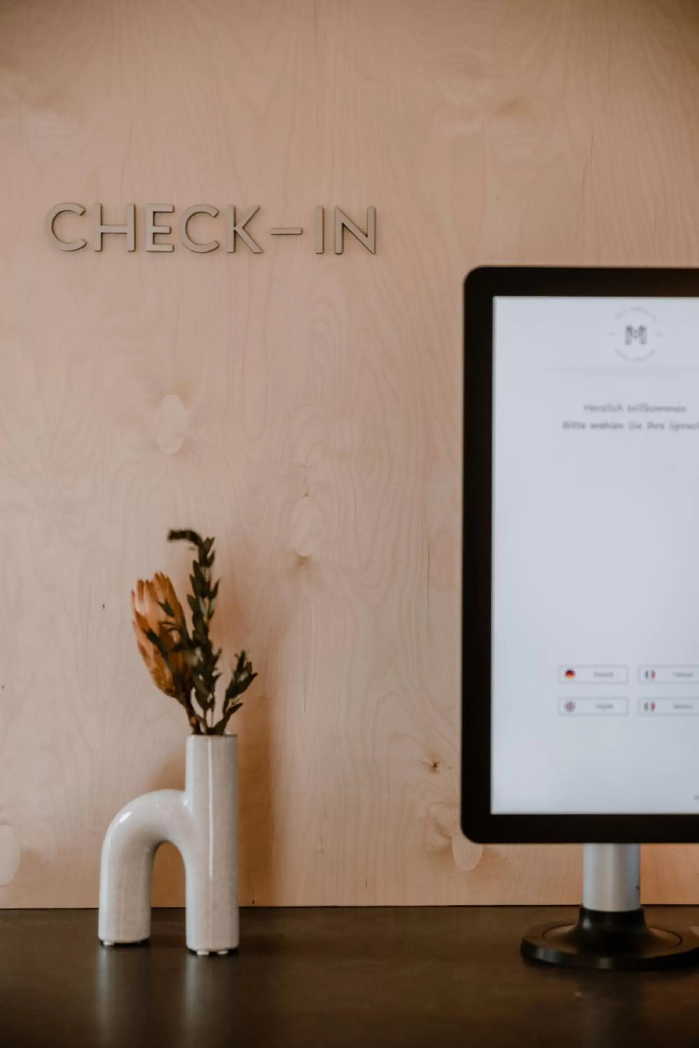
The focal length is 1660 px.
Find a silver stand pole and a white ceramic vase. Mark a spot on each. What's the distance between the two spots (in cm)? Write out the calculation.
Silver stand pole: at (611, 877), depth ≈ 138.2 cm
White ceramic vase: at (195, 844), depth ≈ 138.7 cm
Difference across the image ≈ 34.7 cm
Depth difference = 138.7 - 138.2 = 0.5 cm
Distance = √(difference across the image² + depth difference²) = √(34.7² + 0.5²) = 34.7 cm
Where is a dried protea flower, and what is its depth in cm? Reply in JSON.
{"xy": [161, 628], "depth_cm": 143.9}
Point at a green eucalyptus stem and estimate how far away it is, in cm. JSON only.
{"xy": [201, 646], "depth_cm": 141.7}
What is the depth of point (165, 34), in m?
1.579
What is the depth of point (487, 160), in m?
1.577
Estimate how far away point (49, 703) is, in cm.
154.8
